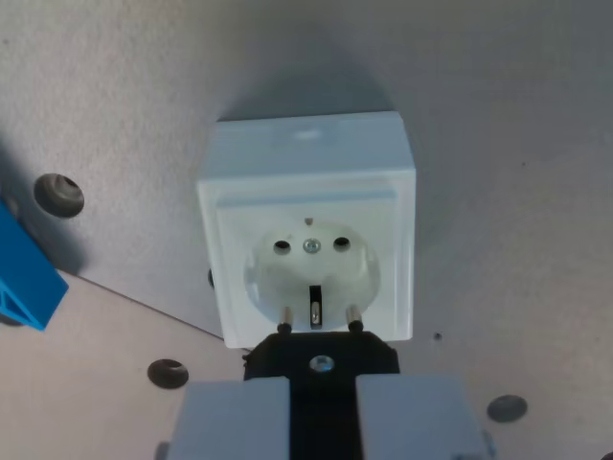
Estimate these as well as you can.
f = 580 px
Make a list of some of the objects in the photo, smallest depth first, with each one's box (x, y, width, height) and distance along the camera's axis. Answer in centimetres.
- white power socket: [197, 112, 219, 236]; 16.0 cm
- blue plastic part: [0, 202, 68, 129]; 20.7 cm

